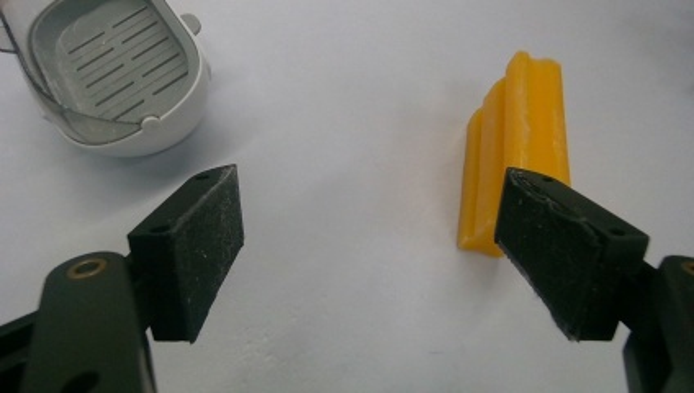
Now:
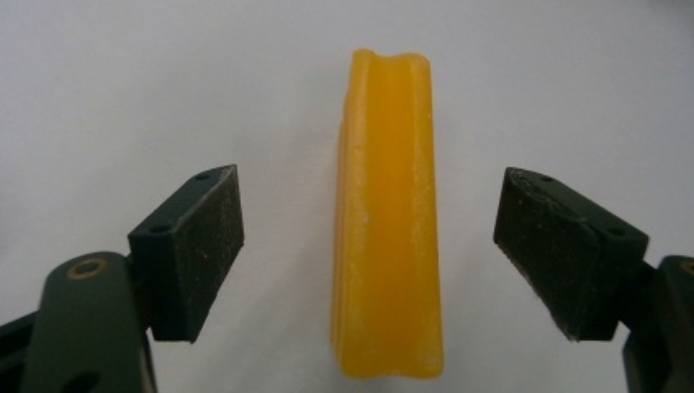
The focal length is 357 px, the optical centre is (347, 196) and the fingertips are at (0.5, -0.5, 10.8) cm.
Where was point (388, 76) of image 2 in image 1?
[537, 69]
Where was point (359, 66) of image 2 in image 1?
[518, 63]
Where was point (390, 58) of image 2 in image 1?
[537, 60]
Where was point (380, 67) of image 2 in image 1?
[532, 65]
